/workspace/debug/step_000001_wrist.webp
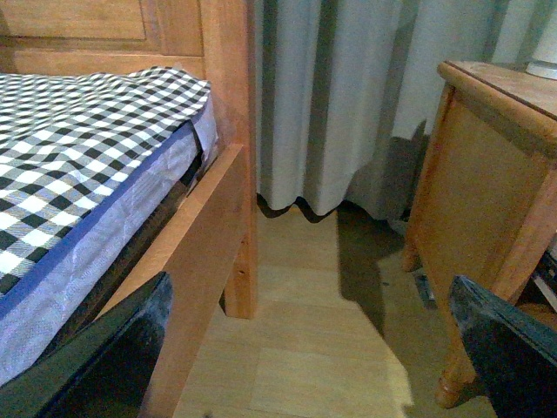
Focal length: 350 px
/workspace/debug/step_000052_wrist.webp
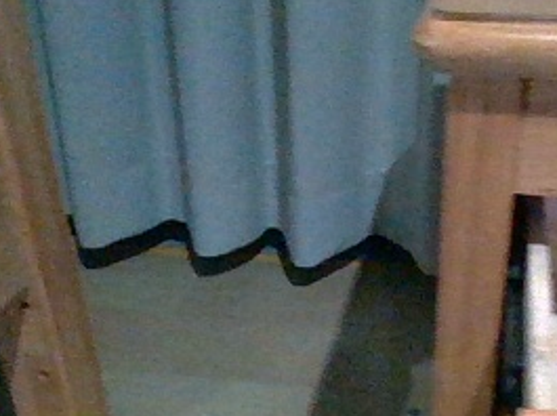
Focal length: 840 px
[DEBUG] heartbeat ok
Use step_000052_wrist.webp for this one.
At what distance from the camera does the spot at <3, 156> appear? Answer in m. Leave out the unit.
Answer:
0.670
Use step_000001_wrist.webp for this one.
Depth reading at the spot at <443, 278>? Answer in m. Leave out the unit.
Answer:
0.626
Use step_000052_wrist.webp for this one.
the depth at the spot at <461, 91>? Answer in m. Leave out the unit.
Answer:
0.423
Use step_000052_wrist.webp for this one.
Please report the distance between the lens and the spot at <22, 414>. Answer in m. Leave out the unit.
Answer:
0.781
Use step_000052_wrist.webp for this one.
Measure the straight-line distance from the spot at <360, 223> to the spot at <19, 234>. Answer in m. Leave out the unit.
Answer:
0.512
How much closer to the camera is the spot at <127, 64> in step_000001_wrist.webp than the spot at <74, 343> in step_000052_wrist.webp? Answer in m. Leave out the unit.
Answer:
0.261
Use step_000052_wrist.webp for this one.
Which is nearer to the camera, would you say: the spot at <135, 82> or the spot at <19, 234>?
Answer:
spot at <19, 234>
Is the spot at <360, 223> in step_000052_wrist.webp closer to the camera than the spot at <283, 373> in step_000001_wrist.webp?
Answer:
nope
